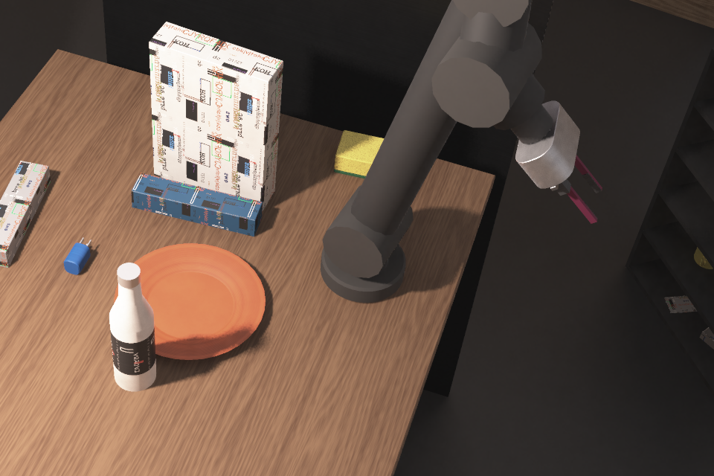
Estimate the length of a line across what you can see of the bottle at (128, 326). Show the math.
Actual size ≈ 6.0 cm
Opposite edges: (110, 328), (154, 325)
Apparent size = √((154 - 110)² + (328 - 325)²) = 44 px
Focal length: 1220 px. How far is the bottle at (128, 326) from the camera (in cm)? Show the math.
Depth = focal length · actual size / apparent size = 1220 · 6.0 / 44 = 166.4 cm
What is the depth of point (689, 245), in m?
3.147
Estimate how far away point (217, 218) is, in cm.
195.2
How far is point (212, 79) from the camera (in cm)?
183.1
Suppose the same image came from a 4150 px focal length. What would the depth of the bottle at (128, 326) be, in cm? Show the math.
Depth = focal length · actual size / apparent size = 4150 · 6.0 / 44 = 565.9 cm
